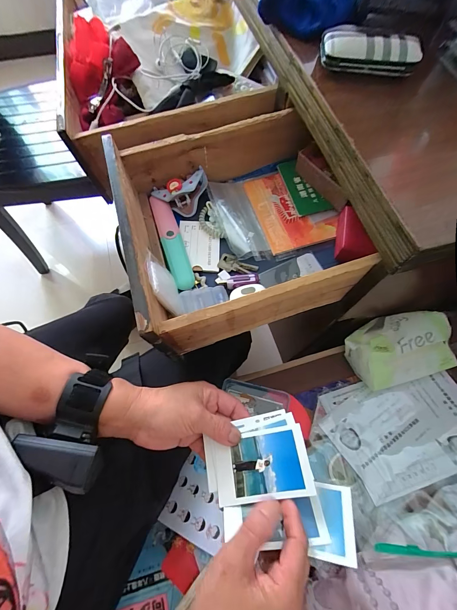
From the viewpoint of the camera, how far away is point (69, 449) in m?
0.224

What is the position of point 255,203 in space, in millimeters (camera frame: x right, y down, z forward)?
(42, -158, 426)

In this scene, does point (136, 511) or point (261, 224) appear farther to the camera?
point (261, 224)

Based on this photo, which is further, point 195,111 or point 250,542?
point 195,111

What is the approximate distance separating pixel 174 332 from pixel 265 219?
0.757 feet

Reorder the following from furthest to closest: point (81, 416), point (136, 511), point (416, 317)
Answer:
point (416, 317) → point (136, 511) → point (81, 416)

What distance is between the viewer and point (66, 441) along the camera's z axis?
22.8cm

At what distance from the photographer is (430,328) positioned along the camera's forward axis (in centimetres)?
39.7

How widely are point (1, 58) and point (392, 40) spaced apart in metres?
2.339

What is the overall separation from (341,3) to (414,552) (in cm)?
62.8

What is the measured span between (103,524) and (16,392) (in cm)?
15.9

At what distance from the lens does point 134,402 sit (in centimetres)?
24.6

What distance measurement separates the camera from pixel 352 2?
33.7 centimetres

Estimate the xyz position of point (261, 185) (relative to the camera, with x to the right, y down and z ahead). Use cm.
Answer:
(5.4, -19.0, 43.7)

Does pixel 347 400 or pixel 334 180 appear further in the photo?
pixel 347 400

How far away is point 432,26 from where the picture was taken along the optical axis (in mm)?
347

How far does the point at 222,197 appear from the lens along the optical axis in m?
0.429

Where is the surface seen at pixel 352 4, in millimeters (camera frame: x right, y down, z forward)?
(151, -366, 333)

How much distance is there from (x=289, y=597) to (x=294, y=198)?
0.442 meters

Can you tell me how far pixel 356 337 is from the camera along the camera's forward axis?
441 mm

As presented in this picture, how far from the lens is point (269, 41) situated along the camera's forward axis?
37.2cm

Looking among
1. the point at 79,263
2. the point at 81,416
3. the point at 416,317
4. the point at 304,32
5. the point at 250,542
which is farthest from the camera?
the point at 79,263

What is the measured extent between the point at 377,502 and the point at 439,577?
0.079 meters
